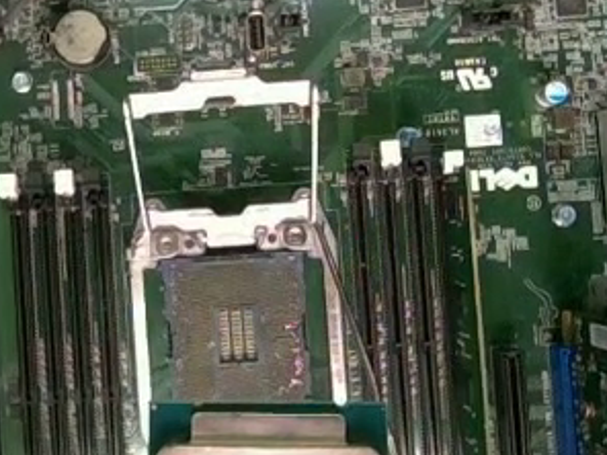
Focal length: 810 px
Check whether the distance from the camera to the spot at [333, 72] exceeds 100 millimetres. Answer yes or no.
yes
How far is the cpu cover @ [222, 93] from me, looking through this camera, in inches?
~11.7 inches
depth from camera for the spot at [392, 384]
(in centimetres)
~30.3 centimetres
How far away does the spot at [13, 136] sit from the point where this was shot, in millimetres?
~292 millimetres
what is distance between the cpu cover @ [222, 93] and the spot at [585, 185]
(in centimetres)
~13.6 centimetres
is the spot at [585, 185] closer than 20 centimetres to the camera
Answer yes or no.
no
